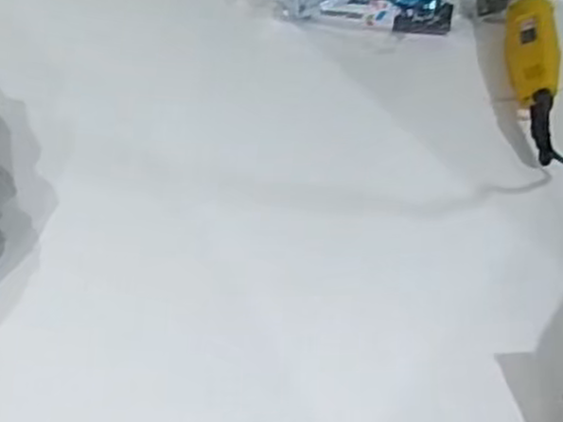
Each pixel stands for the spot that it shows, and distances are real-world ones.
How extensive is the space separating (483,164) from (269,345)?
0.367 meters

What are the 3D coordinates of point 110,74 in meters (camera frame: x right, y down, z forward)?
(-0.229, -0.181, 0.960)

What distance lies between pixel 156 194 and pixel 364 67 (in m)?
0.362

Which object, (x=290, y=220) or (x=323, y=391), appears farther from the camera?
(x=290, y=220)

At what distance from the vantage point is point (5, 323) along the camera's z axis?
2.161 feet

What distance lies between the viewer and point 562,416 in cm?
68.7

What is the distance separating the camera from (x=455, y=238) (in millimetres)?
826

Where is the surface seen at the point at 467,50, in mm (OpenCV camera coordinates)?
(249, -215, 1051)

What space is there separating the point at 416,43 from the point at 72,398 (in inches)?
26.87

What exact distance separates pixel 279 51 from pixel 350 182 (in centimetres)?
24.6

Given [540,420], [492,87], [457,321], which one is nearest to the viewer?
[540,420]

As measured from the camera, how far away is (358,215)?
83.5 cm

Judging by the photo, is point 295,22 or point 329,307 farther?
point 295,22

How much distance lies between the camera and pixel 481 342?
0.740 m

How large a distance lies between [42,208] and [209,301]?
0.207m

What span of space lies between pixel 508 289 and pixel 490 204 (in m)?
0.121

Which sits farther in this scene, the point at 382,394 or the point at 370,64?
the point at 370,64

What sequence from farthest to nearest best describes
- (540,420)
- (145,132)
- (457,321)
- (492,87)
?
(492,87) → (145,132) → (457,321) → (540,420)

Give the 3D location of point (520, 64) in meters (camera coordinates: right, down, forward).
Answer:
(0.306, -0.186, 1.009)

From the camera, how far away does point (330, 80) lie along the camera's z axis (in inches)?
39.27

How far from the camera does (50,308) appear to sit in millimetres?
687

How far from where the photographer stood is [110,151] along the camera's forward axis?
2.795 feet

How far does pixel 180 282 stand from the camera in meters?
0.754
